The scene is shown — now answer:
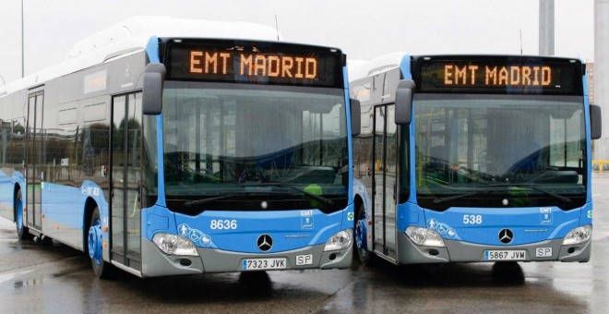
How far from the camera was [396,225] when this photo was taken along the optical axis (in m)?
12.2

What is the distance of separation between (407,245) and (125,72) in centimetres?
375

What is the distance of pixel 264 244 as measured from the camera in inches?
419

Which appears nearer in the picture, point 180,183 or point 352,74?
point 180,183

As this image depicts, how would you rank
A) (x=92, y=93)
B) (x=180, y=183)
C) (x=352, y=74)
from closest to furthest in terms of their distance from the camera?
(x=180, y=183) < (x=92, y=93) < (x=352, y=74)

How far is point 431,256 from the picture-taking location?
1178 cm

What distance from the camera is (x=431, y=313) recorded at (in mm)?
10070

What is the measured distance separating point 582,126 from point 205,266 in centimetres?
475

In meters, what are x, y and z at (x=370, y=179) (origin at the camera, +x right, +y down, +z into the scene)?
(0.86, 0.29, 13.52)

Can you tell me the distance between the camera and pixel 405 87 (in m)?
11.6

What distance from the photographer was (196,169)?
406 inches

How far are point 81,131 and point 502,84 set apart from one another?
17.4 feet

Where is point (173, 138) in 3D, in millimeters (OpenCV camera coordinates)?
(-1306, -179, 10297)

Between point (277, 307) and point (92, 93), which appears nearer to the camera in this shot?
point (277, 307)

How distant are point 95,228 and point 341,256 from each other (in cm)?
328

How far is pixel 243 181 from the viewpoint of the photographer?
10484 millimetres

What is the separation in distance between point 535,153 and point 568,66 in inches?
46.4

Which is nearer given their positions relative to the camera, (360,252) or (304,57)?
(304,57)

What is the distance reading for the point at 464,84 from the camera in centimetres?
1195

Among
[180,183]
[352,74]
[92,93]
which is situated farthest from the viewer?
[352,74]

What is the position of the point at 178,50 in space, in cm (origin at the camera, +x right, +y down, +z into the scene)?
(-128, -108, 1052)

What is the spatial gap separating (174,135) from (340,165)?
182 centimetres

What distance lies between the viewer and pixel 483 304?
1073 centimetres
